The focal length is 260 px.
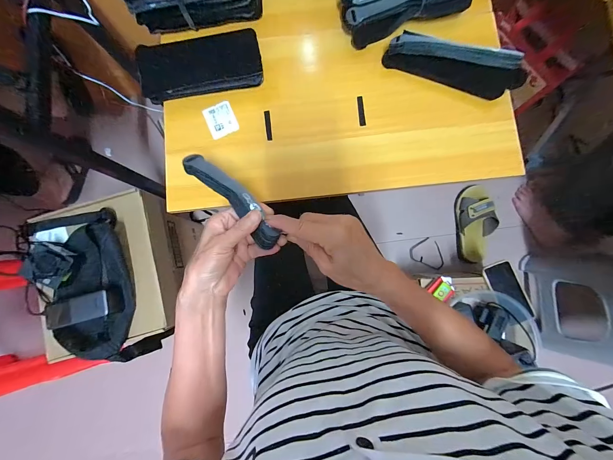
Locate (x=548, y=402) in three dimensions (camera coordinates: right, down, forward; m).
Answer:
(0.212, 0.152, 0.226)

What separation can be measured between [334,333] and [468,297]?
55.2 cm

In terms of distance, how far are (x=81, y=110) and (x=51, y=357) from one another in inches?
30.13

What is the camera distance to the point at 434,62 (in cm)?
42.9

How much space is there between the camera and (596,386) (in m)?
0.719

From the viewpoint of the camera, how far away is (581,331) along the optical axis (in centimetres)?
70.8

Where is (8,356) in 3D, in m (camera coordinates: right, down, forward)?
(-1.052, 0.446, 0.911)

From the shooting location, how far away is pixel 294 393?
24.5 cm

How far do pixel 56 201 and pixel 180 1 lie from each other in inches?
35.37

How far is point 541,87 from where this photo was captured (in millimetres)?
694

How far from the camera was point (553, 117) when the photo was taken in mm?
754

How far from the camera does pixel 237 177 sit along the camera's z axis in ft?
1.426

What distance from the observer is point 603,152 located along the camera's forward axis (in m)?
0.634

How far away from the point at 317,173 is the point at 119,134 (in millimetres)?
933

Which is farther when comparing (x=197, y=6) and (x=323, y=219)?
(x=197, y=6)

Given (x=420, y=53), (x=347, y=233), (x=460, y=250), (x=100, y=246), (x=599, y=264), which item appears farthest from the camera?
(x=460, y=250)

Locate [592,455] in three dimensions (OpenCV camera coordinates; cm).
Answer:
(18.8, 14.9, 17.0)

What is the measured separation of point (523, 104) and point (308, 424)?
0.980 m

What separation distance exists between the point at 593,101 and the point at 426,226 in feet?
1.626

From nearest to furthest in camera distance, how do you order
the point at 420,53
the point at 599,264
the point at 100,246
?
the point at 420,53
the point at 100,246
the point at 599,264

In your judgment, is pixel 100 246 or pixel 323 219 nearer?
pixel 323 219

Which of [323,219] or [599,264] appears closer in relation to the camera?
[323,219]

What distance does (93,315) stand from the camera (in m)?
0.523
